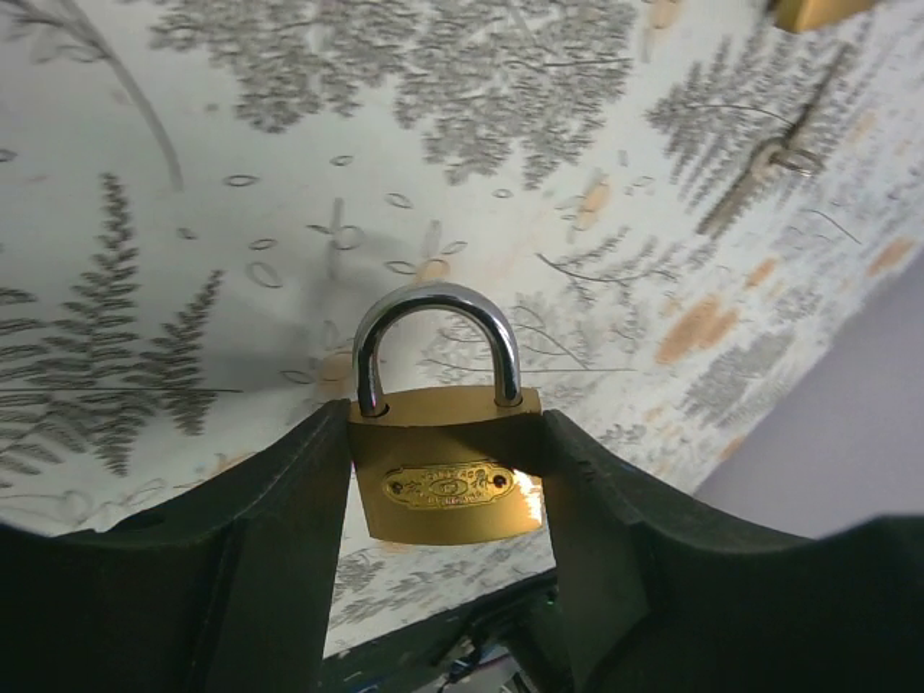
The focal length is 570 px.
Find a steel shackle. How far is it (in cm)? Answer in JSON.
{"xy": [430, 295], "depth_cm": 12.7}
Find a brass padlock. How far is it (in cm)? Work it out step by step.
Pixel: (435, 451)
Edge pixels: (351, 412), (540, 412)
Size in pixels = 540 - 351 = 189 px
True size ≈ 4.7 cm
Distance from the camera = focal length × true size / size in pixels = 570 × 4.7 / 189 = 14.2 cm
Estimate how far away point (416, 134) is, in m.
0.125
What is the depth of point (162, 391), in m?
0.130
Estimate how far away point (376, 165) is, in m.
0.124
